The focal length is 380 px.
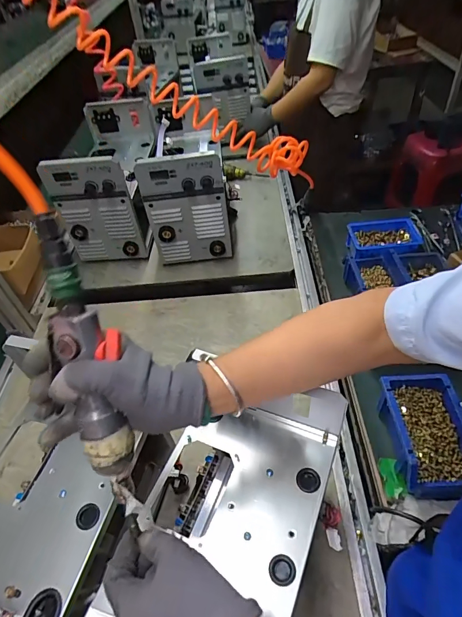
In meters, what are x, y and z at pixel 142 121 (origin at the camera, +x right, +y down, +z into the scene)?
(-0.262, -0.555, 1.122)

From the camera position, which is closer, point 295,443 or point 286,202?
point 295,443

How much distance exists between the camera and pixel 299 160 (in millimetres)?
836

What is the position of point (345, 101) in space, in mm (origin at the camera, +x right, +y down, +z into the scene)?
(407, -734, 1340)

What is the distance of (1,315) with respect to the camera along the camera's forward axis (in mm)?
791

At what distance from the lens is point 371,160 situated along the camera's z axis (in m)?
2.324

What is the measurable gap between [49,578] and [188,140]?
3.459 ft

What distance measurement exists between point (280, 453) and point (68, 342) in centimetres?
33.0

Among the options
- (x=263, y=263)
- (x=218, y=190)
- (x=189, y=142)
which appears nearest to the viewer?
(x=218, y=190)

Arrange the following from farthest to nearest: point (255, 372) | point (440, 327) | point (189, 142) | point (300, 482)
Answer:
point (189, 142)
point (300, 482)
point (255, 372)
point (440, 327)

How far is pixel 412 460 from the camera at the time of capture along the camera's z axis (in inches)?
19.83

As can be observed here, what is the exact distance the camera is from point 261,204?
1.188m

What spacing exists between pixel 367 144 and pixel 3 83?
2000 millimetres

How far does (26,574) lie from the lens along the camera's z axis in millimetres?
436

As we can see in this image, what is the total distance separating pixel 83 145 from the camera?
1155 millimetres

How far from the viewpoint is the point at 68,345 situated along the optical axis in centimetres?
28.5

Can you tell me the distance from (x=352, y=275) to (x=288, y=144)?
0.316 metres

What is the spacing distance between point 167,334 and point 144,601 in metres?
0.557

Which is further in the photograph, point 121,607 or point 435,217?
point 435,217

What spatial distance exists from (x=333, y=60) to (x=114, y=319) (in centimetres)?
106.5

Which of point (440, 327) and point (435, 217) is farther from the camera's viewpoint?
point (435, 217)

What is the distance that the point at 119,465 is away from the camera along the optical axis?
32.1 cm

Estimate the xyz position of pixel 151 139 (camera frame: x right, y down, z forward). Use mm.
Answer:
(-239, -506, 1131)
